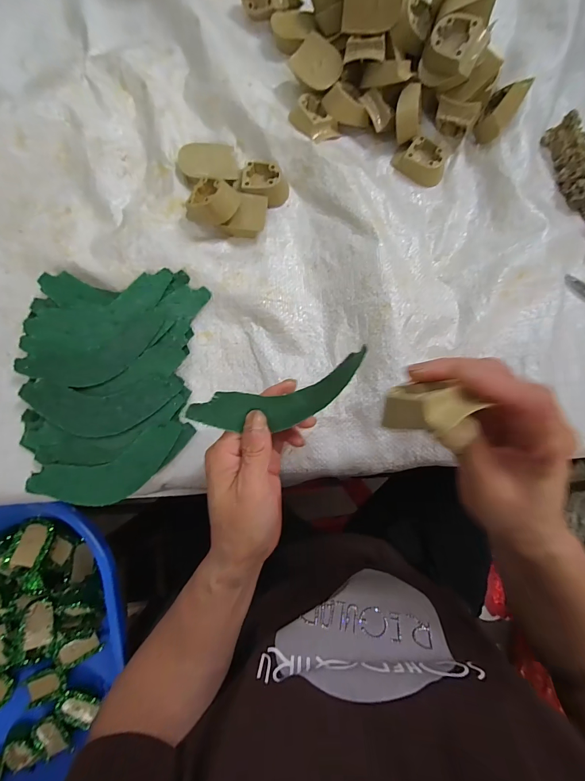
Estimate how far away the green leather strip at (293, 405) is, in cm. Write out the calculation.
Edges: (184, 418), (362, 362)
Actual size ≈ 13.2 cm
Size in pixels = √((362 - 184)² + (418 - 362)²) = 187 px
Focal length ≈ 330 px
Depth = focal length × actual size / size in pixels = 330 × 13.2 / 187 = 23.3 cm
